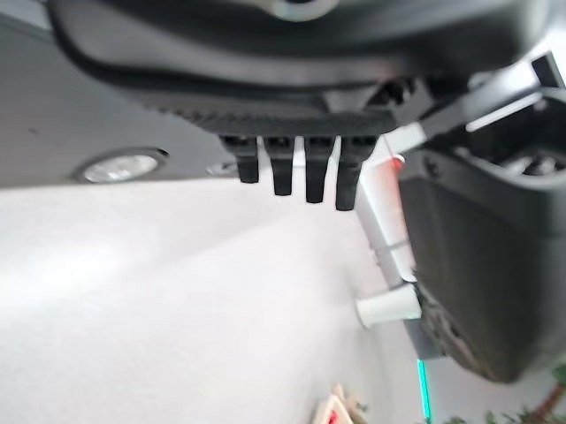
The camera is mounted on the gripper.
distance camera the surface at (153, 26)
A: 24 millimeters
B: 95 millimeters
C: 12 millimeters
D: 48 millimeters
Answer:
D
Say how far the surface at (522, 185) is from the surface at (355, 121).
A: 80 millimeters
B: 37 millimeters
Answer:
B
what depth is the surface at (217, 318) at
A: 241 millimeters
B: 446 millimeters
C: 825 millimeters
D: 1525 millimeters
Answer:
C
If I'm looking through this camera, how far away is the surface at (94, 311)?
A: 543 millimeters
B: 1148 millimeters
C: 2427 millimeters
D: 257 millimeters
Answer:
A
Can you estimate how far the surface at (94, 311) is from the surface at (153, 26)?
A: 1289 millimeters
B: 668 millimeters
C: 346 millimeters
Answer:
B
